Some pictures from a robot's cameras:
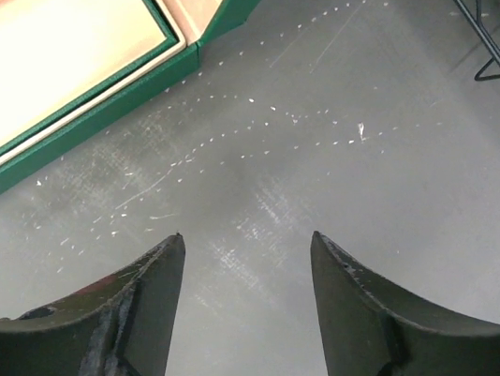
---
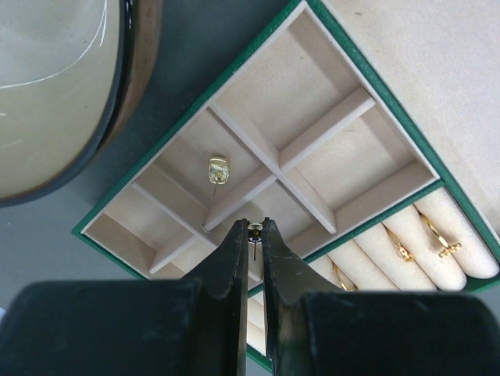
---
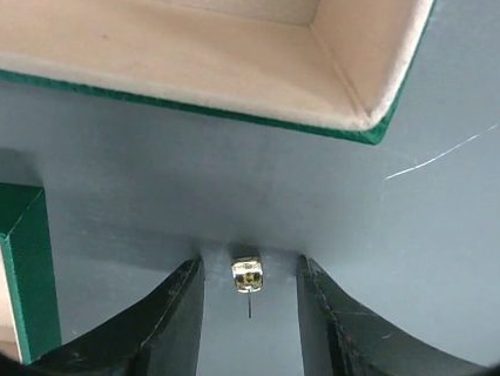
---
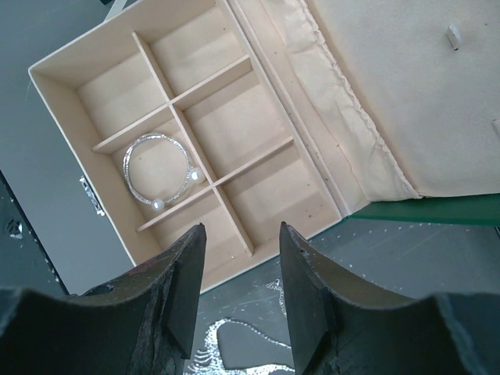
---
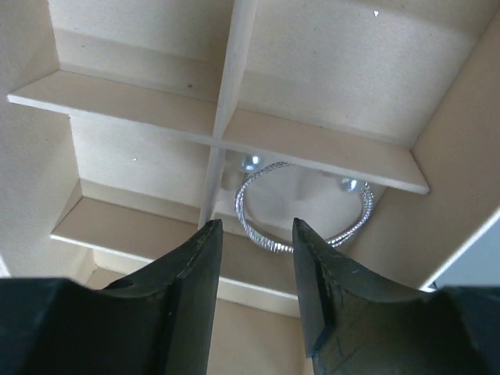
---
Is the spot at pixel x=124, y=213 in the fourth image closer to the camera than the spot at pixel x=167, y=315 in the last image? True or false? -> false
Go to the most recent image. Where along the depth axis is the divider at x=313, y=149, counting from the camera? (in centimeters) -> 11.5
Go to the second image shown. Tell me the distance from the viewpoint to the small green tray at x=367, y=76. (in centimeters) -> 10.2
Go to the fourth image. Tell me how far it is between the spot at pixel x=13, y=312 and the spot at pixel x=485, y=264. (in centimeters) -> 36.1
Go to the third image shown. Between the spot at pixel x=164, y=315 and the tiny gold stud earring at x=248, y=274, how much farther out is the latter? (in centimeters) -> 5.3
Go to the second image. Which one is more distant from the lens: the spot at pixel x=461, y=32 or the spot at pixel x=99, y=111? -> spot at pixel x=461, y=32
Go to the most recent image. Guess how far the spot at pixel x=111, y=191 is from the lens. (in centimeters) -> 17.5
